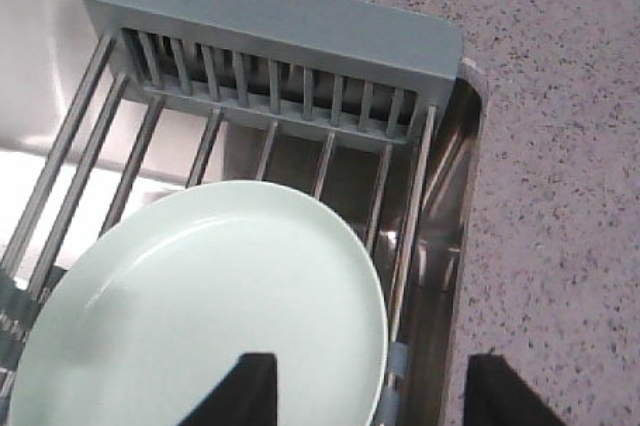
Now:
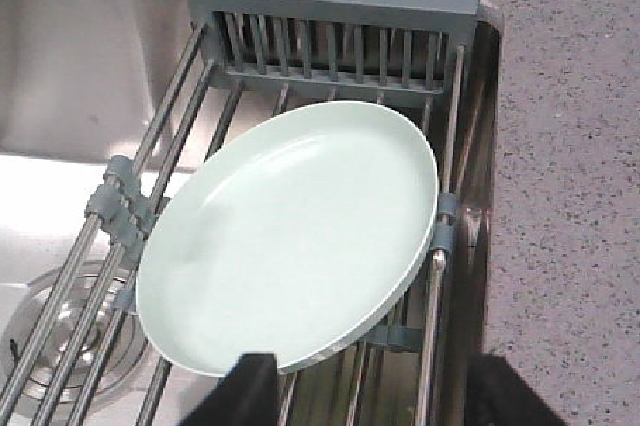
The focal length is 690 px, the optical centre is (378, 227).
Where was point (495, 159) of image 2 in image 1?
[459, 306]
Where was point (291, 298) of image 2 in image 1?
out of view
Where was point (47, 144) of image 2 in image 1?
out of view
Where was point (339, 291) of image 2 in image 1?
out of view
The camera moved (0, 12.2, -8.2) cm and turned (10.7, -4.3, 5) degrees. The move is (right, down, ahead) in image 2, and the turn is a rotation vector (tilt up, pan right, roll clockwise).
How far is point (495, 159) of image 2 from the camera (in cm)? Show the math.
In image 1: (459, 306)
Lens distortion: small
Corrected for the turn = (459, 306) rotated by (-10.7, 4.3, -5) degrees = (529, 433)
Shift in y = 433 − 159 = 274 px
Pixels from centre = 433 − 227 = 206 px
Depth = (focal length × move down − pixels from centre × move ahead) ÷ shift = (690 × 12.2 − 206 × (-8.2)) ÷ 274 = (8418 − (-1689.2)) ÷ 274 = 10107.2 ÷ 274 = 36.9 cm
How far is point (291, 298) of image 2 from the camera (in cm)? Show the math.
In image 1: out of view, so can't triangulate
Depth ≈ 36.2 cm
